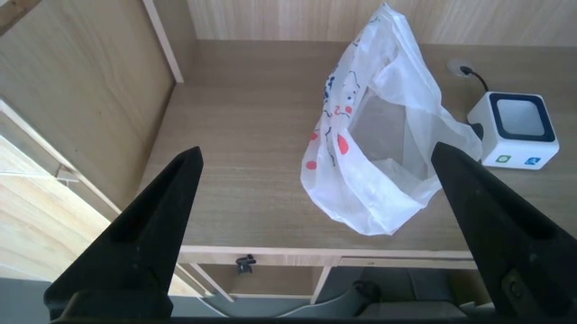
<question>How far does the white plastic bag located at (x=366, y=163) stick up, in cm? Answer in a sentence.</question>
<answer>The white plastic bag located at (x=366, y=163) stands 13.9 cm high.</answer>
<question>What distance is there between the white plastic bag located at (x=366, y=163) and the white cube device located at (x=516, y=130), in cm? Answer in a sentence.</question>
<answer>distance from the white plastic bag located at (x=366, y=163) to the white cube device located at (x=516, y=130) is roughly 27.5 cm</answer>
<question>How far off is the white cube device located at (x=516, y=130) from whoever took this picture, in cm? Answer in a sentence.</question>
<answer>The depth at the white cube device located at (x=516, y=130) is 45.3 cm.</answer>
